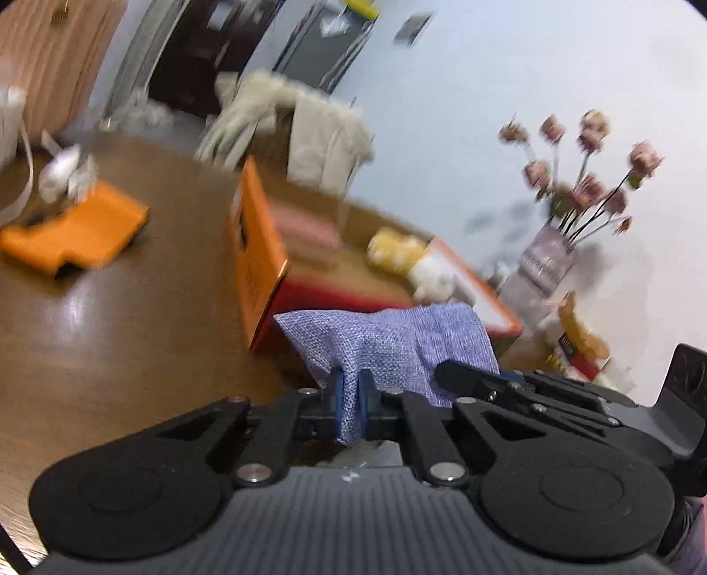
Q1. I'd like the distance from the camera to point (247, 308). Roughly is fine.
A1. 24 centimetres

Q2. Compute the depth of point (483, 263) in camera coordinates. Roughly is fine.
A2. 104 centimetres

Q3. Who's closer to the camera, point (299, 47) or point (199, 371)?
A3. Point (199, 371)

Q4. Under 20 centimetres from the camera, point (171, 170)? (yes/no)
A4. No

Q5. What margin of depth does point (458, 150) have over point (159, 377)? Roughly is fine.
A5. 106 centimetres

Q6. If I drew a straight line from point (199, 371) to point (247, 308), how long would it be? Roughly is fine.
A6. 7 centimetres

